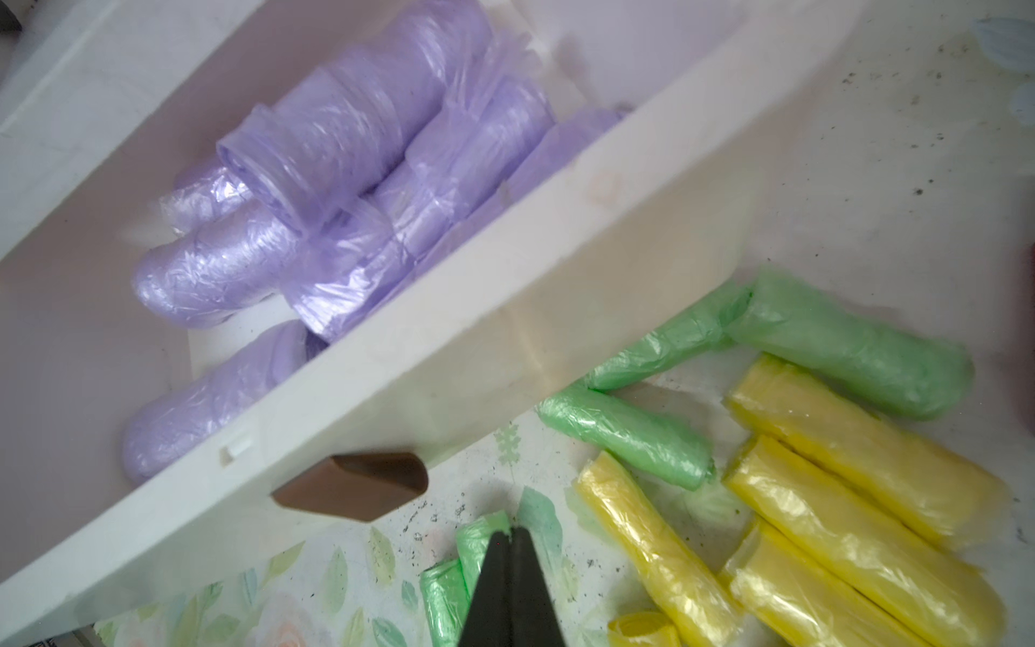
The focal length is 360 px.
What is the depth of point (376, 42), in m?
0.128
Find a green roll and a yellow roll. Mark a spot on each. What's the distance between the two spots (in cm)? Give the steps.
Green roll: pixel (652, 441), depth ≈ 21.2 cm
Yellow roll: pixel (688, 594), depth ≈ 18.8 cm
Difference across the image ≈ 6.8 cm
Depth difference = 21.2 - 18.8 = 2.4 cm
Distance = sqrt(difference across the image^2 + depth difference^2) = sqrt(6.8^2 + 2.4^2) = 7.2 cm
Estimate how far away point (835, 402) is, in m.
0.188
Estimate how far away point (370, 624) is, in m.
0.286
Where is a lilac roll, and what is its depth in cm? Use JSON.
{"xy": [314, 149], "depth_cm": 11.5}
